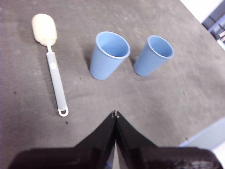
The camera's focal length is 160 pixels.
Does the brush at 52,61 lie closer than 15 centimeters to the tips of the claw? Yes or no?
No.
